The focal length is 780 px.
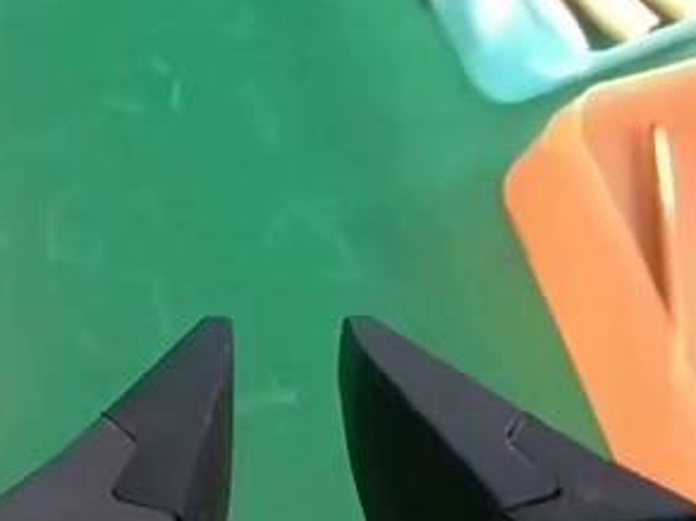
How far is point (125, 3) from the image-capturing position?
321 millimetres

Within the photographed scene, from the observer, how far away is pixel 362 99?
0.348 metres

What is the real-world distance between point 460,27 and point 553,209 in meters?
0.096

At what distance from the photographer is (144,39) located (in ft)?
1.051

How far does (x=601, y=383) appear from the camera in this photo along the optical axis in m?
0.336

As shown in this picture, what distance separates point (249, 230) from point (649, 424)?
0.559ft

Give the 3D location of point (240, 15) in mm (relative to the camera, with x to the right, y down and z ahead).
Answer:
(-48, -108, 338)

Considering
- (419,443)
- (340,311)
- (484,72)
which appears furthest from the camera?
(484,72)

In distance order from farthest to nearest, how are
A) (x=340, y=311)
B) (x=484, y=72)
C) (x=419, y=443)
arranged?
(x=484, y=72), (x=340, y=311), (x=419, y=443)

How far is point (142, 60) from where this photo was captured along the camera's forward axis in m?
0.318

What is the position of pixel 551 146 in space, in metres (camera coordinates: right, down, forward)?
(0.078, -0.045, 0.319)

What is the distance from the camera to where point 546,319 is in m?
0.351

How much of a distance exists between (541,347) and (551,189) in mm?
68

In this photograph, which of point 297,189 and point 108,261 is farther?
point 297,189

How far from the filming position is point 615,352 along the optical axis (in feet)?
1.058

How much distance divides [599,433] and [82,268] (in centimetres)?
22.3

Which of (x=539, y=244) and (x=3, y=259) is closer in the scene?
(x=3, y=259)

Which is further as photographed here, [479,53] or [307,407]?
[479,53]

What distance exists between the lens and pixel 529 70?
34.6 centimetres

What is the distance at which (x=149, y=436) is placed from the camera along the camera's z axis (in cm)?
6.9

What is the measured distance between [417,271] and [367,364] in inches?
9.65

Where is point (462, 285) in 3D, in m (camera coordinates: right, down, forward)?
(0.047, 0.010, 0.342)

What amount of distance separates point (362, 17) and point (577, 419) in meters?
0.198
